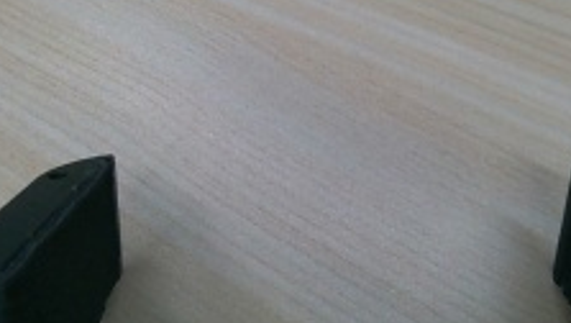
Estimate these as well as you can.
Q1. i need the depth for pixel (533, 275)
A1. 105 mm

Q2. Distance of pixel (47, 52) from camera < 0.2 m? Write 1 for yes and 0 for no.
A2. 1

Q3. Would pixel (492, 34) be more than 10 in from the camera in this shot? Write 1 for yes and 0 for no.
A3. 0

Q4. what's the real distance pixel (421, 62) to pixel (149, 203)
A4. 67 mm

